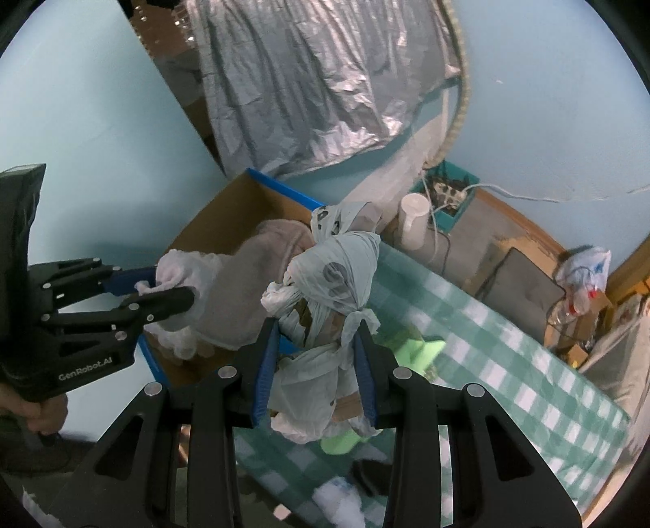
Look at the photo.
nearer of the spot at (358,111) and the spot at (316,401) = The spot at (316,401)
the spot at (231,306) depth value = 257 millimeters
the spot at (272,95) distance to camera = 379 millimeters
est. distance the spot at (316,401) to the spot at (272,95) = 467 millimeters
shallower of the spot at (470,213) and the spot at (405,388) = The spot at (405,388)
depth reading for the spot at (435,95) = 806 millimeters
